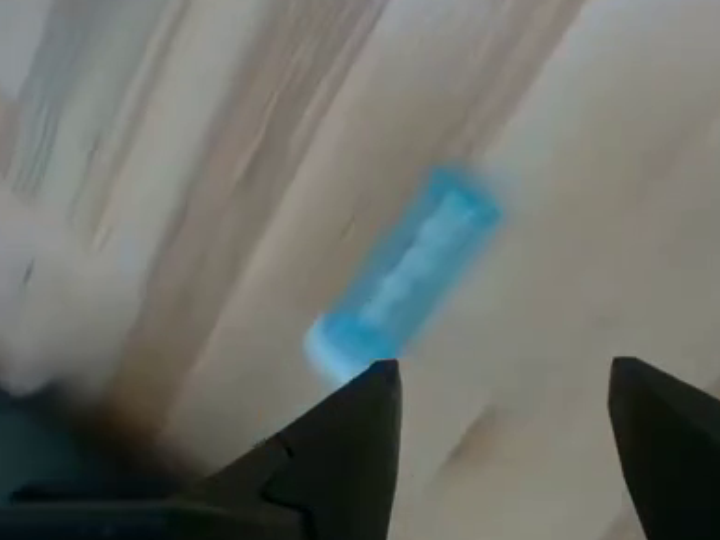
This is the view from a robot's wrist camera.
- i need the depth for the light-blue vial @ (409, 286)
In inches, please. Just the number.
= 7.0
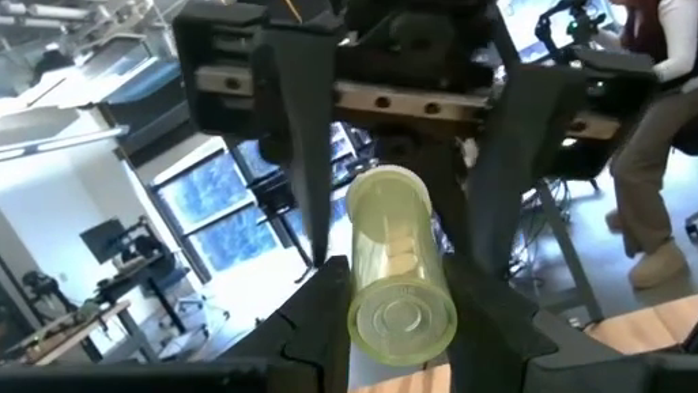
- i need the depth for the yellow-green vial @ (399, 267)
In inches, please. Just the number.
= 3.6
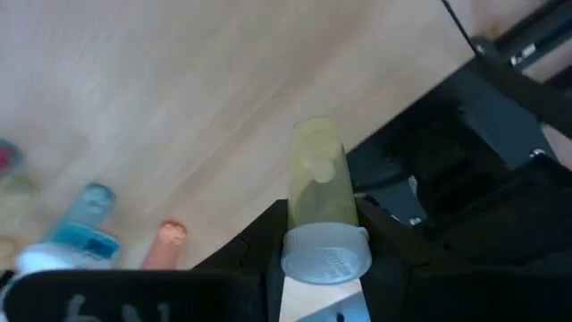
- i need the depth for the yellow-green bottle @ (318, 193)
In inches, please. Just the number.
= 3.7
